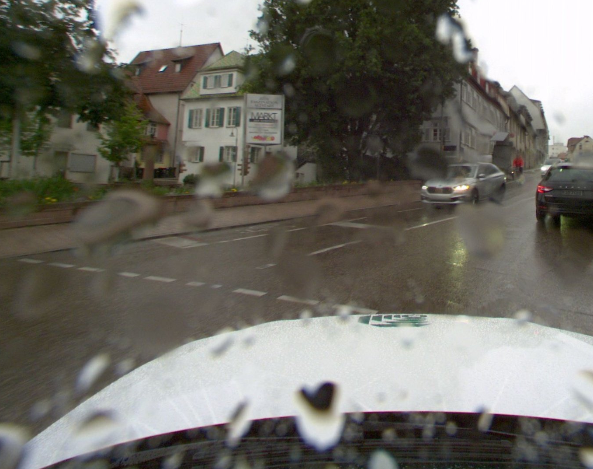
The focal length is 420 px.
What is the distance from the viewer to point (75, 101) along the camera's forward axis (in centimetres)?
1285

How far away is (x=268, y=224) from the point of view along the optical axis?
430 inches

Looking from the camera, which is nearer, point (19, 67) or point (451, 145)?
point (19, 67)

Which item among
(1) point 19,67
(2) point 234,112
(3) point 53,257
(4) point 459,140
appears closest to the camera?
(3) point 53,257

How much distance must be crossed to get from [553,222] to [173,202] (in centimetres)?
991

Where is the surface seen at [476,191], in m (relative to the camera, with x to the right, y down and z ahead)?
(5.78, -1.25, 12.75)

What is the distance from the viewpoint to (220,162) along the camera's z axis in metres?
37.5

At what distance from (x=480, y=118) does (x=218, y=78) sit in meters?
22.7

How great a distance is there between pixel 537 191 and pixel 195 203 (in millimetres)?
9301

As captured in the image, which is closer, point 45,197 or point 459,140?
point 45,197

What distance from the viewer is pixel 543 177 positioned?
832 cm

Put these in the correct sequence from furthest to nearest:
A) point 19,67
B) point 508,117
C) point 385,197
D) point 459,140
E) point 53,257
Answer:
point 508,117, point 459,140, point 385,197, point 19,67, point 53,257

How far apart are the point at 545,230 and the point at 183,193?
10597mm

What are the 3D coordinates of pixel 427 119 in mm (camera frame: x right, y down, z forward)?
(7555, -6425, 22876)

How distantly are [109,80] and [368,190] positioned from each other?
9821 mm

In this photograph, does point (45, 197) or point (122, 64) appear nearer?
point (45, 197)

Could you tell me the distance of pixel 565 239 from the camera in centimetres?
763

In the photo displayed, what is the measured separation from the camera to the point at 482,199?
1309 centimetres

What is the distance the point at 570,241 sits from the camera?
7948 mm

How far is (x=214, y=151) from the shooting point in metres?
37.9

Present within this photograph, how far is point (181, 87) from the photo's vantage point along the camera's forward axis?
46563 millimetres

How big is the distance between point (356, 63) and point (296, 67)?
2867 mm

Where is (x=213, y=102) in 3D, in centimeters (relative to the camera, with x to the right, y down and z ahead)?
(-702, -1135, 3787)
